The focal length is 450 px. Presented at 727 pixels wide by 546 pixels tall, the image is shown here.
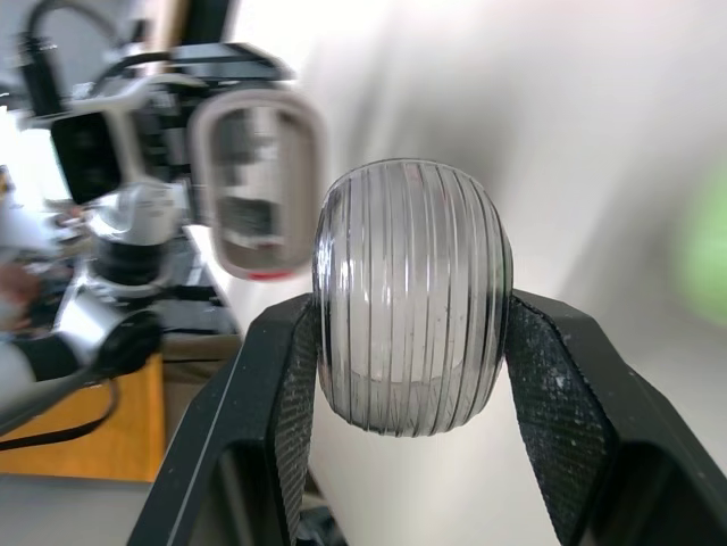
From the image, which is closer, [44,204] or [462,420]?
[462,420]

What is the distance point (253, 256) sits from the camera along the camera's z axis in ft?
0.55

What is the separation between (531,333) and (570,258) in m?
0.10

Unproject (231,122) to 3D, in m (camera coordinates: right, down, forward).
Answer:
(-0.047, -0.053, 0.156)

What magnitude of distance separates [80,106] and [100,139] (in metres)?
0.01

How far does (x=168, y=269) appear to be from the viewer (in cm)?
36.3

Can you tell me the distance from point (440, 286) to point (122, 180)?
0.597 feet

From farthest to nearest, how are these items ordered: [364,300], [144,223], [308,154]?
[144,223] > [308,154] > [364,300]

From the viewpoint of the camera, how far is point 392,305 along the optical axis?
8.6cm

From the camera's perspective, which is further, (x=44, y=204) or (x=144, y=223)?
(x=144, y=223)

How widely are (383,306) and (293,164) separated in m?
0.10

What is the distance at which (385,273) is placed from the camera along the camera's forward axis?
86 mm

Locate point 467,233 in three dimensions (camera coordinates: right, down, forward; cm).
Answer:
(2.0, -0.8, 8.9)

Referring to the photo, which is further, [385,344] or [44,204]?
[44,204]

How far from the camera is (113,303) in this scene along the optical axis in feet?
1.18

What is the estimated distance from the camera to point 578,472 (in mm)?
64

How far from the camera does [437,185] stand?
95 mm

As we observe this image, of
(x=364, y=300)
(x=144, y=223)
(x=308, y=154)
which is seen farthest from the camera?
(x=144, y=223)

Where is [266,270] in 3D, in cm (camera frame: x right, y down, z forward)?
(-3.7, -0.2, 16.7)

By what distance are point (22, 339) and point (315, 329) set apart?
14.62 inches

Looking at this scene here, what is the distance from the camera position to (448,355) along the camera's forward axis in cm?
8.8

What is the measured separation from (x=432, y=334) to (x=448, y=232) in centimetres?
2.0

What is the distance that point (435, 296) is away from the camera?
0.281 feet
